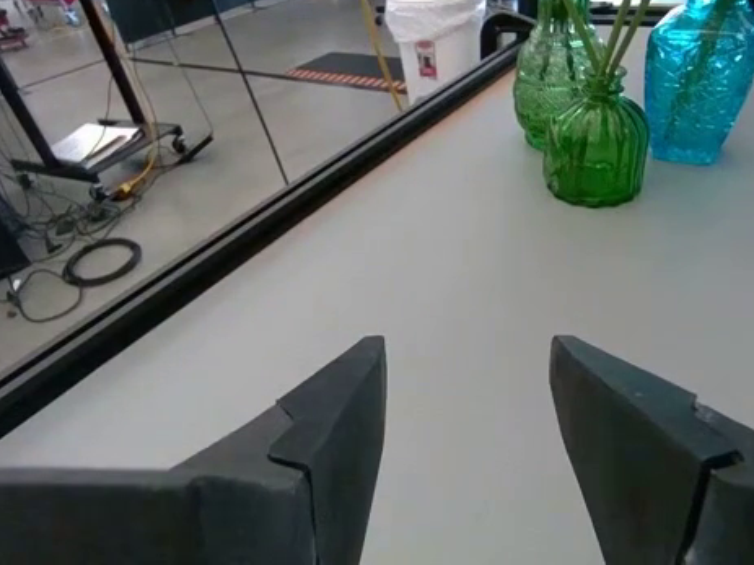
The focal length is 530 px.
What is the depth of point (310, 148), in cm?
281.1
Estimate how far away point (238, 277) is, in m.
0.34
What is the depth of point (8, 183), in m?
2.57
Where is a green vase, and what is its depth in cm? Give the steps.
Position in the image: (596, 150)
Edges: (596, 80), (596, 205)
Apparent span = 205 - 80 = 125 px
Actual span ≈ 8.0 cm
Distance from the camera = focal length × actual span / apparent span = 530 × 8.0 / 125 = 33.9 cm
